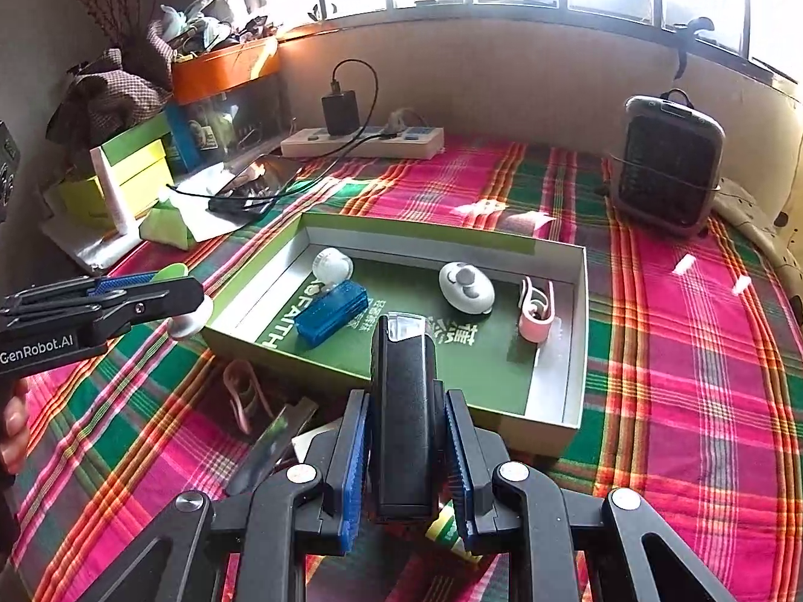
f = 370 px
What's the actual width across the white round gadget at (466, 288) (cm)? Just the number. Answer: 3.7
